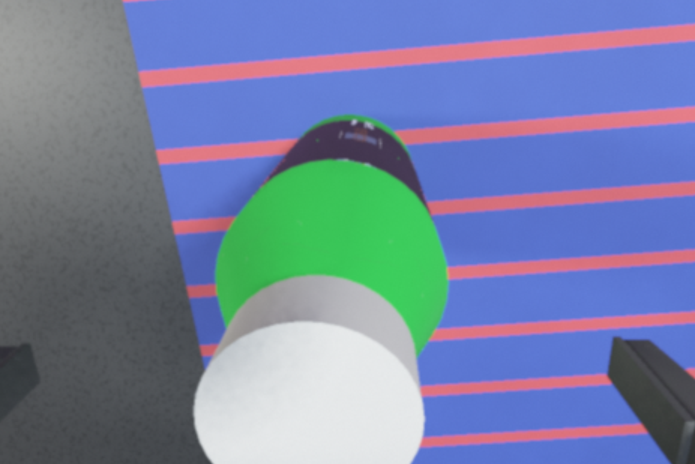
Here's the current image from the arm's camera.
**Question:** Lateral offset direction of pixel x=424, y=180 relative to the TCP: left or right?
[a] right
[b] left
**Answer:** a

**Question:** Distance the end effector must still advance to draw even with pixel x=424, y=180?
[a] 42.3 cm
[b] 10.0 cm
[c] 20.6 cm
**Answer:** b

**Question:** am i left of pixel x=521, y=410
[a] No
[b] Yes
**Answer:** b

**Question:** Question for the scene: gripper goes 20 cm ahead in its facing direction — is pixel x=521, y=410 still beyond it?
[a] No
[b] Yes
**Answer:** a

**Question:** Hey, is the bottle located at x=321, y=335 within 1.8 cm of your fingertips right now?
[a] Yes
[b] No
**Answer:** b

